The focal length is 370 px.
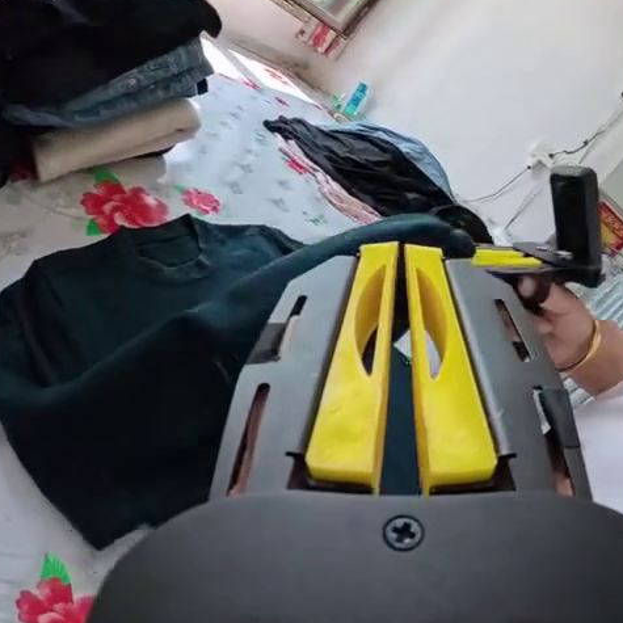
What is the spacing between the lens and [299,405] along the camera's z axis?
7.7 centimetres

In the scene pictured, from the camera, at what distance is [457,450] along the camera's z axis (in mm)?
65

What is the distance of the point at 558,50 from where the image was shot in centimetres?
133.7

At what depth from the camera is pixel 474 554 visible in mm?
46

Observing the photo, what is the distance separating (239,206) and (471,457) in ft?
2.22

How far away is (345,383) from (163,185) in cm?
61.0

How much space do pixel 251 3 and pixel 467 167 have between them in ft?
4.97

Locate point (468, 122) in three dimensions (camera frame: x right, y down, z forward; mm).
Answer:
(846, -1052, 1741)

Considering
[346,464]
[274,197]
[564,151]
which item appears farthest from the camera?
[564,151]

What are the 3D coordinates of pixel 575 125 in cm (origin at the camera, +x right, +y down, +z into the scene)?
(137.7, -98.0, 144.5)

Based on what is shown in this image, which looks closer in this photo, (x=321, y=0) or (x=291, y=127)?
(x=291, y=127)

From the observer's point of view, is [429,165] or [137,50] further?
[429,165]

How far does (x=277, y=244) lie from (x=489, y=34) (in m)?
1.94

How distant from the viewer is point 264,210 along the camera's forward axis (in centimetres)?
72.0

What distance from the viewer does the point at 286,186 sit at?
84.7cm

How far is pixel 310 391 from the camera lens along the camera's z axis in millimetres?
79

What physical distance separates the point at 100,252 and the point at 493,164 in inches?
77.74

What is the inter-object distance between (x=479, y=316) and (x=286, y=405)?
5.1 cm

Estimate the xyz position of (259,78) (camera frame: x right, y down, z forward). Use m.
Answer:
(-0.289, -1.019, 1.463)

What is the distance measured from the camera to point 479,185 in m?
1.83

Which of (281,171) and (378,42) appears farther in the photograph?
(378,42)

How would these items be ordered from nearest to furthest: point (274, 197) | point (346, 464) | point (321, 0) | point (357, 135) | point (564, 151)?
point (346, 464)
point (274, 197)
point (357, 135)
point (564, 151)
point (321, 0)

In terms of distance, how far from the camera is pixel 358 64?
6.325 feet
